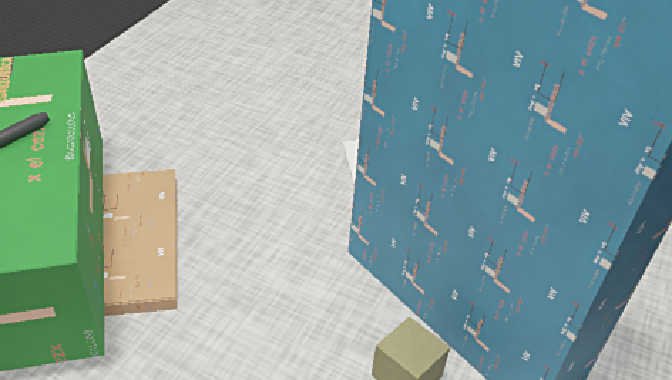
[INFO] distance the plug at pixel column 2, row 138 to the box at pixel column 3, row 222: 7.2cm
[INFO] closer one (the spot at pixel column 127, row 266, the box at pixel column 3, row 222): the box at pixel column 3, row 222
[INFO] the plug at pixel column 2, row 138 camera range: 43.9cm
[INFO] depth gap the spot at pixel column 12, row 107 vs the spot at pixel column 620, row 227: 15.5cm
[INFO] measured distance the spot at pixel column 393, row 219 to the spot at pixel column 127, row 266: 19.5cm
